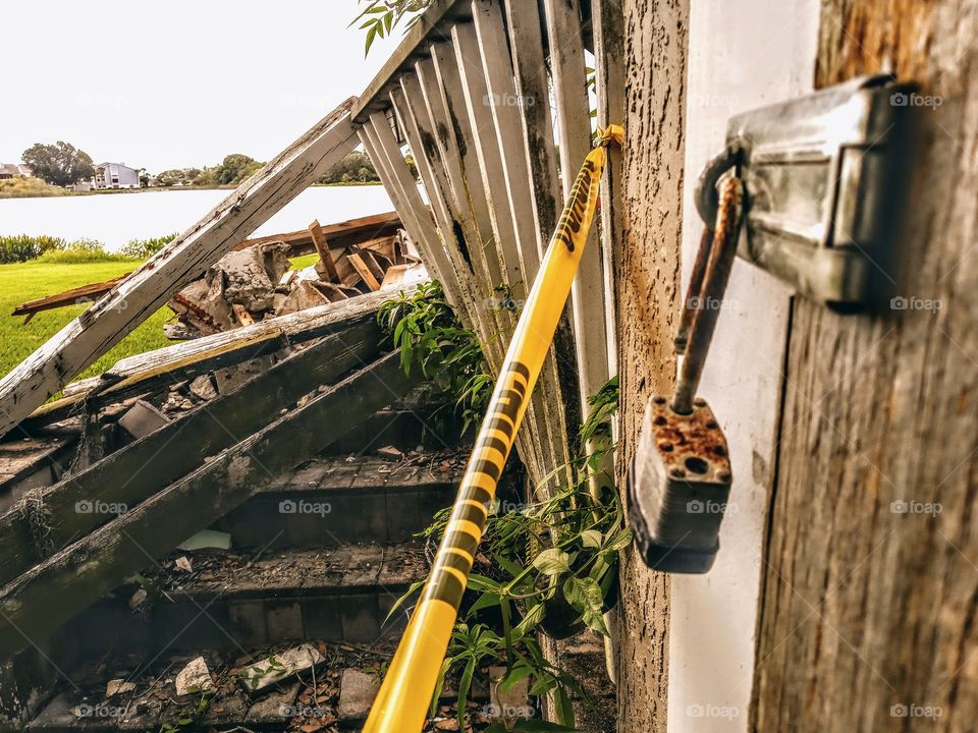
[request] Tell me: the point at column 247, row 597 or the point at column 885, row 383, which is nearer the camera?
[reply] point at column 885, row 383
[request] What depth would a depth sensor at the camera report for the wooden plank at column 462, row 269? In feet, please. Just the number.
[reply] 5.2
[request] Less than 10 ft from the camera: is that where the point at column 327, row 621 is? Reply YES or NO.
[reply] YES.
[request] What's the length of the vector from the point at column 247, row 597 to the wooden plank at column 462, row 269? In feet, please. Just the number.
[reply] 2.8
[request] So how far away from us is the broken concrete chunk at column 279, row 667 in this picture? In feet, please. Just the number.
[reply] 5.4
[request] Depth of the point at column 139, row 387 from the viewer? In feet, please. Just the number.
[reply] 6.3
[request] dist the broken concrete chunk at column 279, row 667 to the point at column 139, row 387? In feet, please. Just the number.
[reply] 2.4
